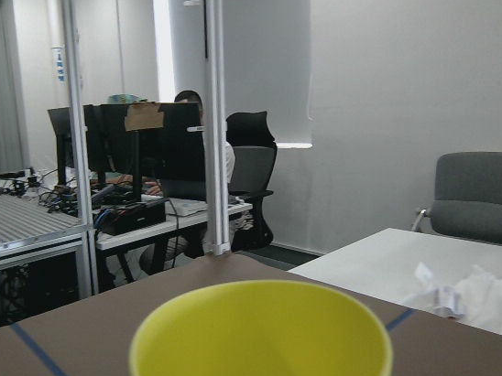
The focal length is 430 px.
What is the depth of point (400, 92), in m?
2.159
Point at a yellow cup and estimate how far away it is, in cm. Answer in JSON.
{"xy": [257, 343], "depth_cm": 15.2}
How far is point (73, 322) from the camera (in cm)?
60.6
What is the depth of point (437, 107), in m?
2.029
